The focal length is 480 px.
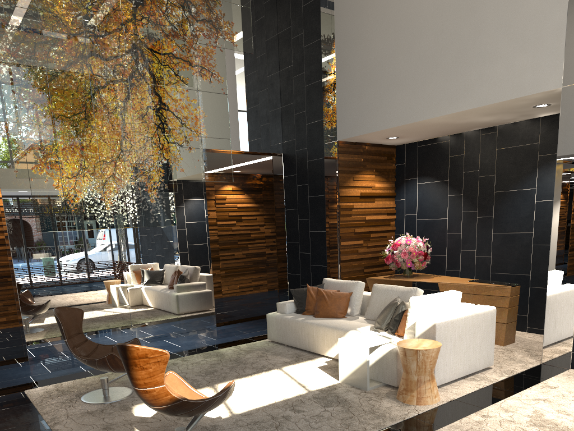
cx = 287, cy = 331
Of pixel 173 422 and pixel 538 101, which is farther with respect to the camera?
pixel 538 101

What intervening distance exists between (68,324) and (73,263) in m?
2.09

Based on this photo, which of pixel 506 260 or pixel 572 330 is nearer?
pixel 572 330

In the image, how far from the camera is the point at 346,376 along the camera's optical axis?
192 inches

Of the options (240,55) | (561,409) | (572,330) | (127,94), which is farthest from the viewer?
(240,55)

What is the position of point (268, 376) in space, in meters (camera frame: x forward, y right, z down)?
(5.27, -0.20, 0.49)

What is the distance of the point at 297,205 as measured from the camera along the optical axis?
8.21m

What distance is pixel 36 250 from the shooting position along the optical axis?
246 inches

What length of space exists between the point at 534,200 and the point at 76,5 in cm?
595

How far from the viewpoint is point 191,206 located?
24.4ft

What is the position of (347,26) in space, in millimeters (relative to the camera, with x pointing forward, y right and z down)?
(6716, 837, -4235)

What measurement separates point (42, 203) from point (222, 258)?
206 inches

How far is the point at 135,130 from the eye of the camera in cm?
588

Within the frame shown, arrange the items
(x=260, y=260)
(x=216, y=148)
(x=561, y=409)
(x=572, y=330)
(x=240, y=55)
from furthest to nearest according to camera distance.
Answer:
(x=260, y=260) > (x=240, y=55) > (x=216, y=148) > (x=572, y=330) > (x=561, y=409)

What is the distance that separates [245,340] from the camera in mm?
7016

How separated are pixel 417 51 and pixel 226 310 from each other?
555cm

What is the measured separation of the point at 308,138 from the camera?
304 inches

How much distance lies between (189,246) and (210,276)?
588mm

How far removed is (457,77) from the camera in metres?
5.55

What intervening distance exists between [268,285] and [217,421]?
821 centimetres

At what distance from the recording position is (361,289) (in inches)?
243

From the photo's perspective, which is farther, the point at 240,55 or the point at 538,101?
the point at 240,55

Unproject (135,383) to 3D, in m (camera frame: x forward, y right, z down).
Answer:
(3.13, -0.98, 0.34)
